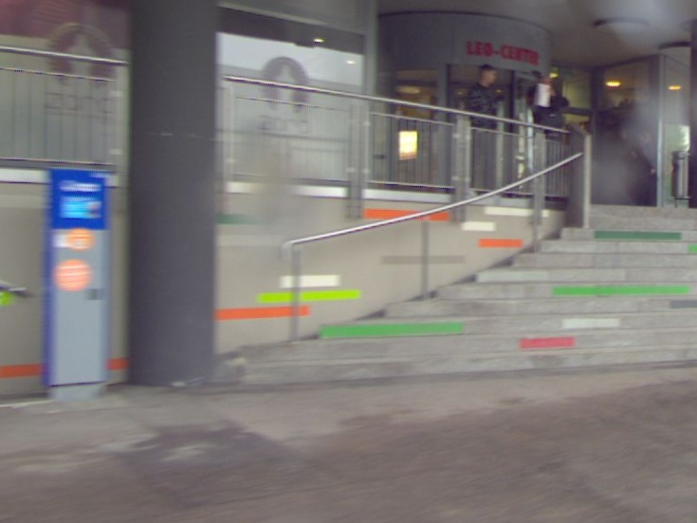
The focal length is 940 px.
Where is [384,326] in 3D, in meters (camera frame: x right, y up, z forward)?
(0.40, -0.67, 10.07)

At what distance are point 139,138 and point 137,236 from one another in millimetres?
845

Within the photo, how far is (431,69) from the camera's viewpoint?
16.1 metres

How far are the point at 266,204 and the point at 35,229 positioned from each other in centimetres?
216

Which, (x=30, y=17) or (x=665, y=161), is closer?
(x=30, y=17)

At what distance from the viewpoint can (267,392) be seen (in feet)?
28.3

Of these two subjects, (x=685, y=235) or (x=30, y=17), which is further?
(x=685, y=235)

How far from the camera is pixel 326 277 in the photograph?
403 inches

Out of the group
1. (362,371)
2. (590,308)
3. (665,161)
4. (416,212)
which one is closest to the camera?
(362,371)

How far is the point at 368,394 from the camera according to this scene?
849 cm

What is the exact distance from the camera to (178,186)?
8.81 m

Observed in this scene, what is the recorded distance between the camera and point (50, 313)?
816cm

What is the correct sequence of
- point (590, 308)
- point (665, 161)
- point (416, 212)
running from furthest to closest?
point (665, 161), point (590, 308), point (416, 212)

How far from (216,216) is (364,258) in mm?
1878

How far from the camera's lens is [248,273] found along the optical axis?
9683mm

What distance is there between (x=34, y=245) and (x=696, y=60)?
11.0 m

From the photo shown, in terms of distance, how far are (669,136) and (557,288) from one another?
28.4 ft

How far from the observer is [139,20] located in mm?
8803

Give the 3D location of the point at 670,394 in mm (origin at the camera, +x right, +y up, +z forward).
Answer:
(2969, -1186, 8371)

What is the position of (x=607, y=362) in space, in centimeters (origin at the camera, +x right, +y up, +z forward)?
(285, -108, 1010)

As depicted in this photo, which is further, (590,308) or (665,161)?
(665,161)

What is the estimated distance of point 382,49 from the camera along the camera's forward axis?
15.6 m

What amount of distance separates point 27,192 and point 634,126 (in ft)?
45.0
